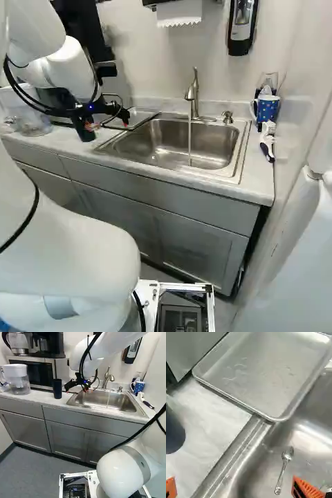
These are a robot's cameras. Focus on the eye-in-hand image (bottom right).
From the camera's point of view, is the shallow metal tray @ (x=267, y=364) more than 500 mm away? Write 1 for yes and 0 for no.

0

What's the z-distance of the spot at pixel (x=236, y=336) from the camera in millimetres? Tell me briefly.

The spot at pixel (x=236, y=336) is at a depth of 408 mm.

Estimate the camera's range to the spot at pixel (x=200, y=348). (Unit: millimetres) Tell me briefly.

Relative to the camera, the spot at pixel (x=200, y=348) sits at a depth of 329 mm.

